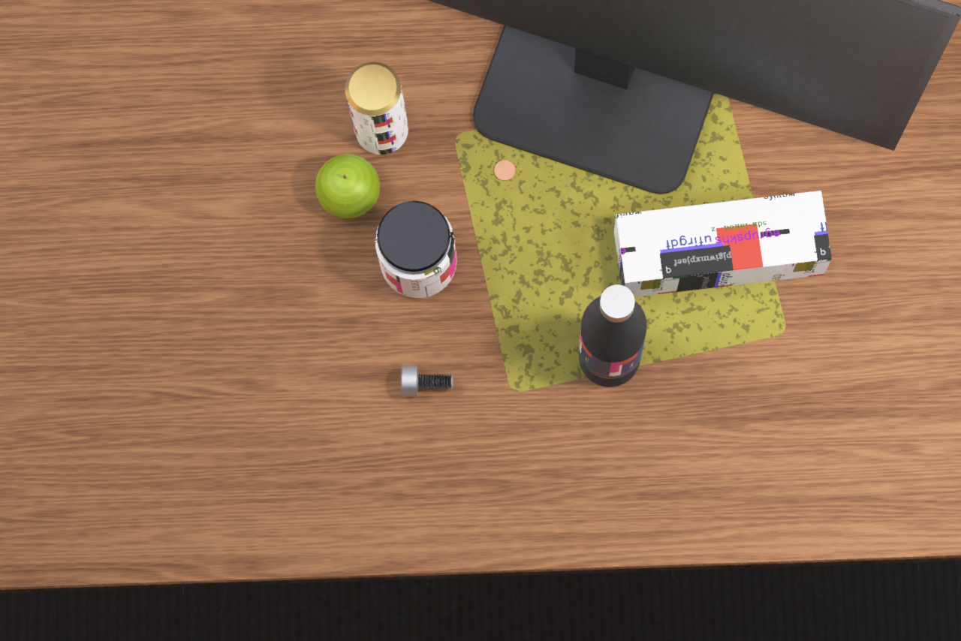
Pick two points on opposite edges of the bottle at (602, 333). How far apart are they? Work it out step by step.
Actual size ~ 5.8 cm
Edges: (580, 330), (643, 341)
Size in pixels = sqrt((643 - 580)**2 + (341 - 330)**2) = 64 px
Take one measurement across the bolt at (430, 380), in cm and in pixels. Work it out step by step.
Actual size ~ 4.9 cm
Edges: (401, 380), (452, 380)
Size in pixels = 452 - 401 = 51 px
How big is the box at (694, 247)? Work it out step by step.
Actual size ~ 20.1 cm
Edges: (617, 256), (827, 232)
Size in pixels = sqrt((827 - 617)**2 + (256 - 232)**2) = 211 px
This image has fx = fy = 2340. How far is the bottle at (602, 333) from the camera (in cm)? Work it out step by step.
Distance from the camera = focal length * actual size / size in pixels = 2340 * 5.8 / 64 = 212.1 cm
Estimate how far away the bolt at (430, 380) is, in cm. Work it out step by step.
Distance from the camera = focal length * actual size / size in pixels = 2340 * 4.9 / 51 = 224.8 cm
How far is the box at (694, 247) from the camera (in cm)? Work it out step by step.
Distance from the camera = focal length * actual size / size in pixels = 2340 * 20.1 / 211 = 222.9 cm
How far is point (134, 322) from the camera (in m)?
2.292
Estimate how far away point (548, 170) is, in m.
2.316
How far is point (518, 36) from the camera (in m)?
2.338
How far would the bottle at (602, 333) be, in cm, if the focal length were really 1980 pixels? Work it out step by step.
Distance from the camera = focal length * actual size / size in pixels = 1980 * 5.8 / 64 = 179.4 cm
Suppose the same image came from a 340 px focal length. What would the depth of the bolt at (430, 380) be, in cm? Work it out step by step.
Distance from the camera = focal length * actual size / size in pixels = 340 * 4.9 / 51 = 32.7 cm
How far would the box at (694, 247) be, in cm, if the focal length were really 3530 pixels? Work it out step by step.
Distance from the camera = focal length * actual size / size in pixels = 3530 * 20.1 / 211 = 336.3 cm
